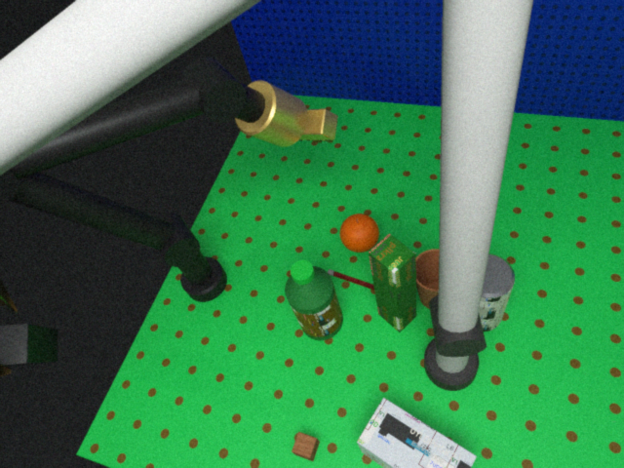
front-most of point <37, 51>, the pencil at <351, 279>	point <37, 51>
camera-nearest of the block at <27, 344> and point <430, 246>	block at <27, 344>
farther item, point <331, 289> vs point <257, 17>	point <257, 17>
